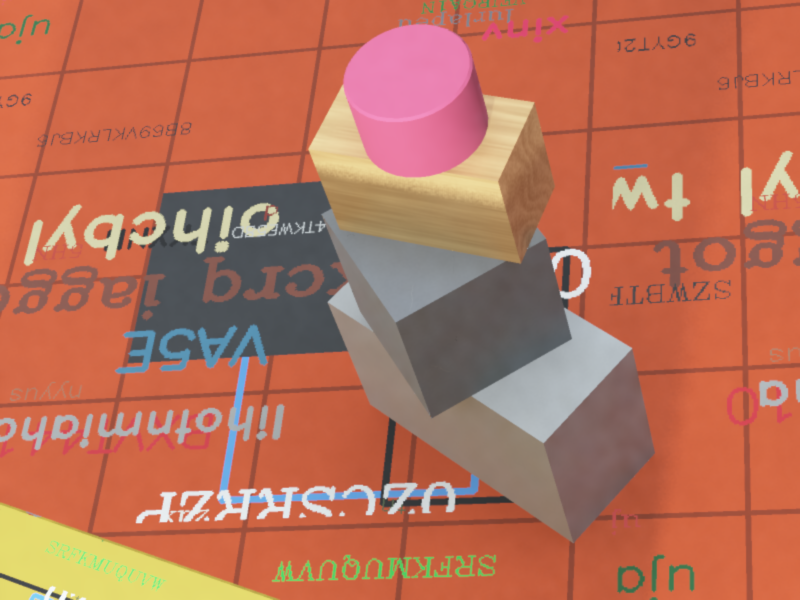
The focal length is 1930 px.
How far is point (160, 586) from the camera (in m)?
0.383
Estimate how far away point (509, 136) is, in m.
0.478
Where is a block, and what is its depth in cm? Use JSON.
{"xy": [453, 311], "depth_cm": 50.1}
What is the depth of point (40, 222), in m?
0.682
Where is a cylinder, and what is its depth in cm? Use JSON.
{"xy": [416, 100], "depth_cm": 46.2}
